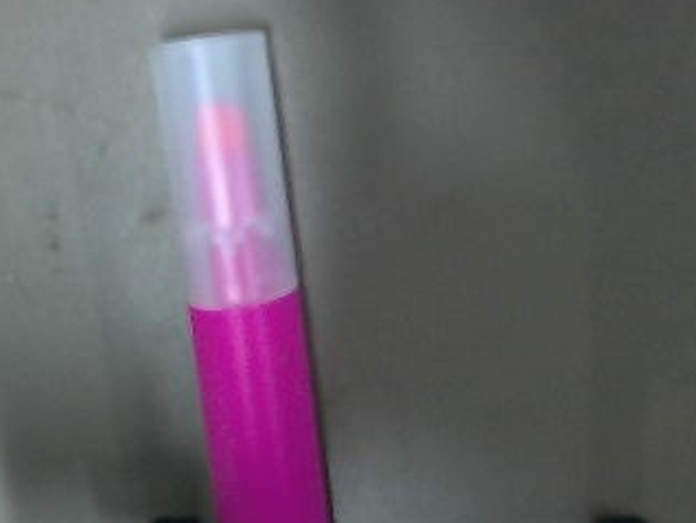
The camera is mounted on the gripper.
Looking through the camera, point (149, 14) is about 14.1 cm away.
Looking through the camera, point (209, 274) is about 14.3 cm away.
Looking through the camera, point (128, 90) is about 14.4 cm away.
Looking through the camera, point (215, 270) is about 14.2 cm away.
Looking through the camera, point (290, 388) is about 14.7 cm away.
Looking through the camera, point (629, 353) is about 15.3 cm away.
